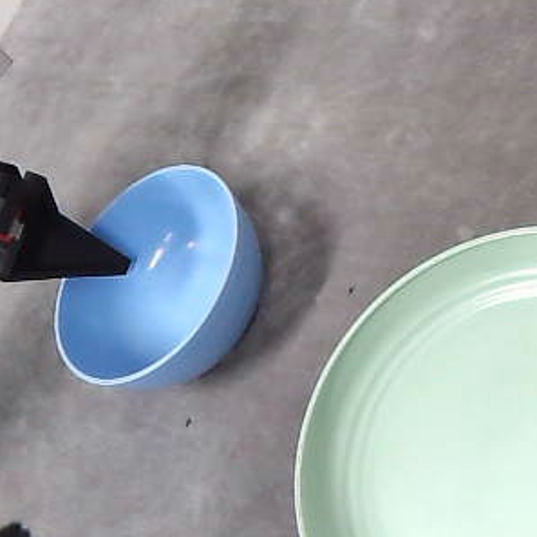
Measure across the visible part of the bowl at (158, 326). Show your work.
True size ≈ 12.7 cm
Edge pixels: (112, 384), (220, 180)
Size in the image = √((220 − 112)² + (384 − 180)²) = 231 px
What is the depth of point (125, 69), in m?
0.652
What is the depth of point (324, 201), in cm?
47.3
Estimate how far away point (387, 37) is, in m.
0.499
